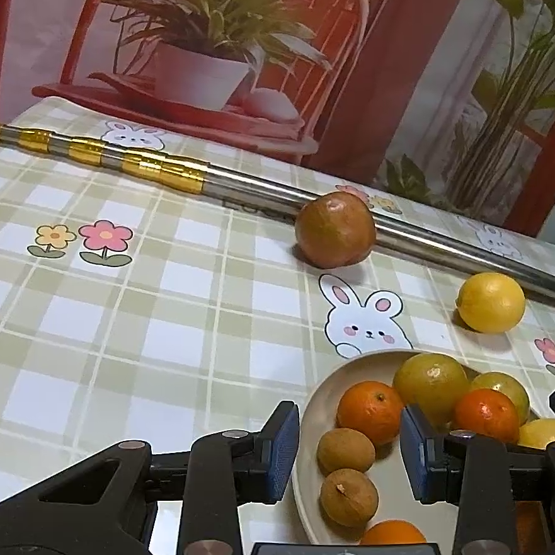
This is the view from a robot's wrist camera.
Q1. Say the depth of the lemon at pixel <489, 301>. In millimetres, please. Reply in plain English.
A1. Approximately 386 millimeters.

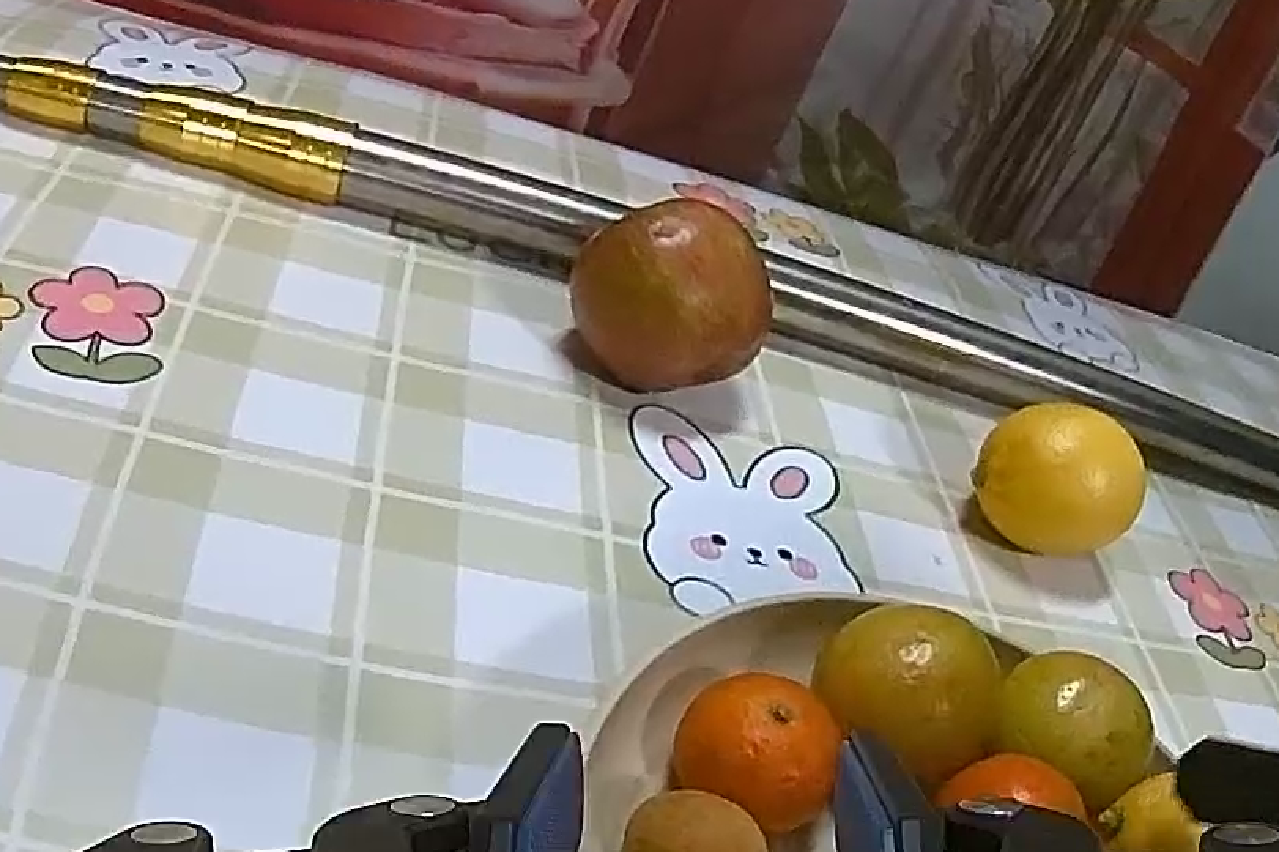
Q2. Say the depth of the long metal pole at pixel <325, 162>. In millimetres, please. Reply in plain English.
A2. Approximately 393 millimeters.

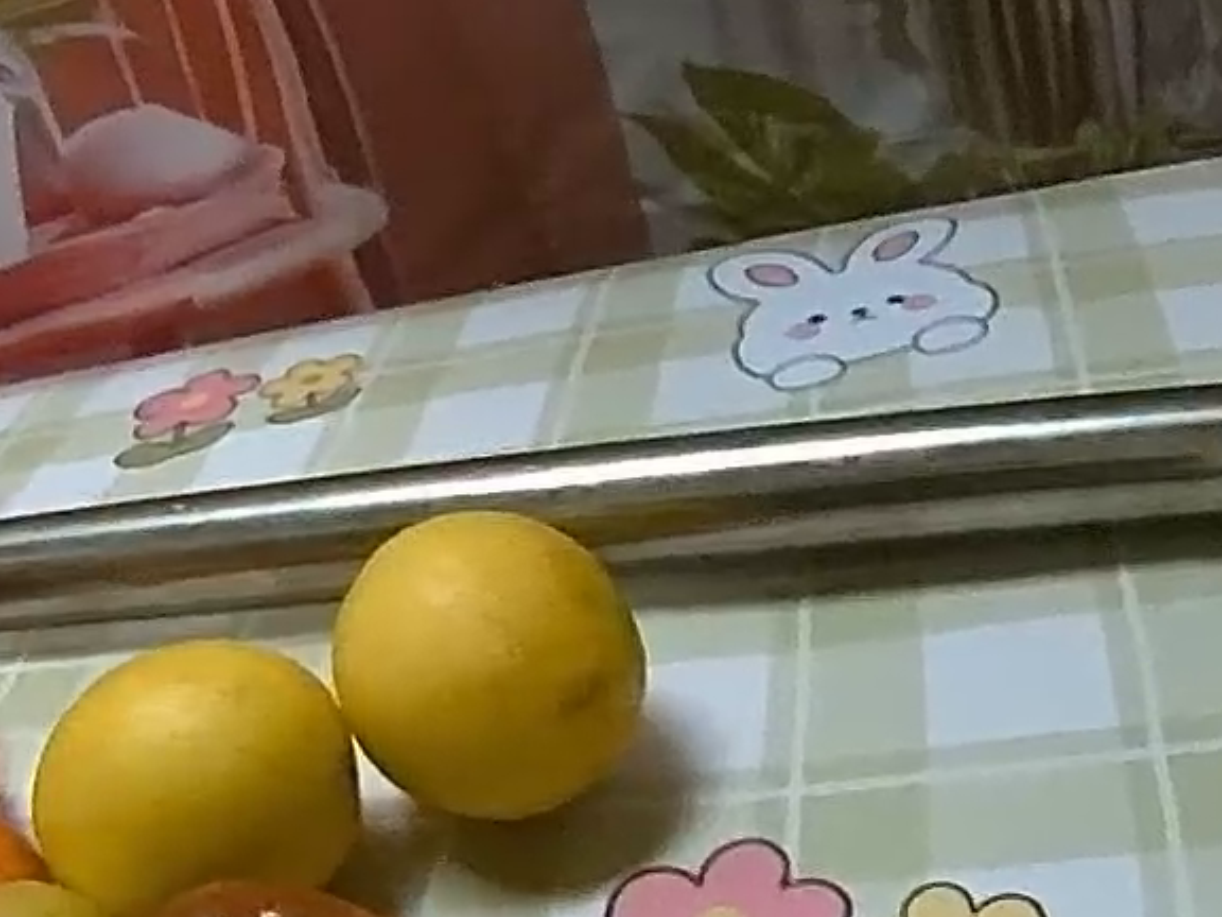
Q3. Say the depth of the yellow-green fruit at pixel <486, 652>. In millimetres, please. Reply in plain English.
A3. Approximately 266 millimeters.

